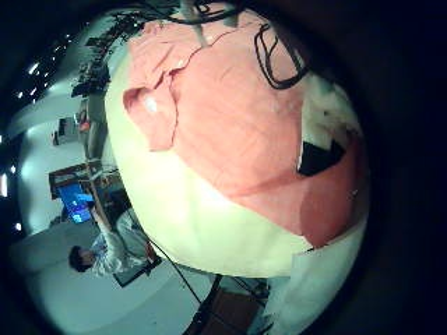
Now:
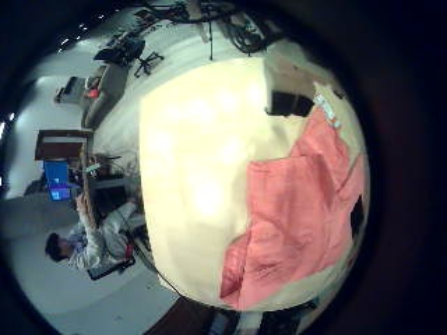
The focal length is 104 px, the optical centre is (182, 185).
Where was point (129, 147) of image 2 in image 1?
hidden
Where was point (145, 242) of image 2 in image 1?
hidden
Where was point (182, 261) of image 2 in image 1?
[148, 198]
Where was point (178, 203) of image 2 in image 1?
[126, 136]
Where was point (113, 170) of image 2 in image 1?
hidden
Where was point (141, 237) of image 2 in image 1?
hidden
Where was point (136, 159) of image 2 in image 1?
hidden
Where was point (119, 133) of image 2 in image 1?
hidden
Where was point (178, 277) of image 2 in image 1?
[158, 229]
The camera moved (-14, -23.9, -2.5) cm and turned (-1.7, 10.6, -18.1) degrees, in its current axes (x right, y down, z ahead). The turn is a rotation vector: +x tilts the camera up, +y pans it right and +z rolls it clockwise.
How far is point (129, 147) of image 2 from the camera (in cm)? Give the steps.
Match in image 1: hidden, so can't triangulate
Depth by eye ≈ 159.9 cm
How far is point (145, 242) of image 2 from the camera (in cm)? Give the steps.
Match in image 1: hidden, so can't triangulate
Depth by eye ≈ 153.3 cm
